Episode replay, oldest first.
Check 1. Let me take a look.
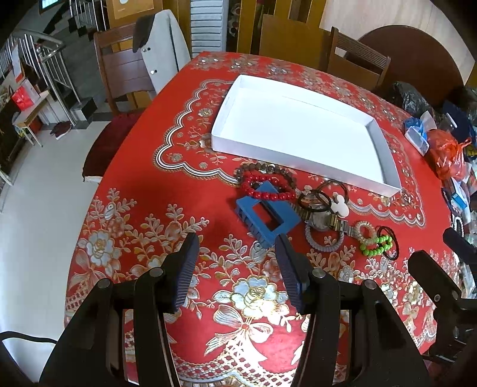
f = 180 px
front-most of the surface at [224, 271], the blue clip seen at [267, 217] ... surface at [224, 271]
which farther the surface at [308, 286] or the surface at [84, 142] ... surface at [84, 142]
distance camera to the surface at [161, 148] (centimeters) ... 27
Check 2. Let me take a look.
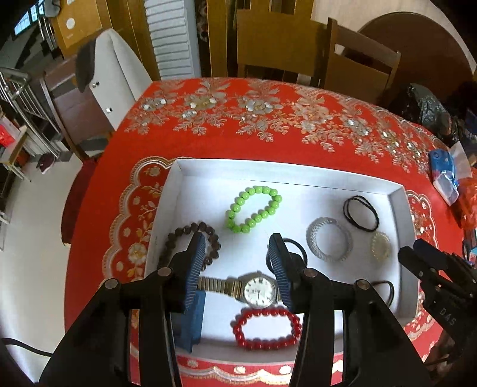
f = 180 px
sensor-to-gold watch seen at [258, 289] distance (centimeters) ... 17
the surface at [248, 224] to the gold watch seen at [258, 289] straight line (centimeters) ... 7
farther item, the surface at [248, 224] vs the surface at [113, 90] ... surface at [113, 90]
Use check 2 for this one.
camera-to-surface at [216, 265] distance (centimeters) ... 18
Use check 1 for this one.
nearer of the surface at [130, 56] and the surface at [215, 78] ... surface at [215, 78]
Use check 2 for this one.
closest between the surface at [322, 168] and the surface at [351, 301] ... surface at [351, 301]
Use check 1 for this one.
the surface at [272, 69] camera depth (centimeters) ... 44
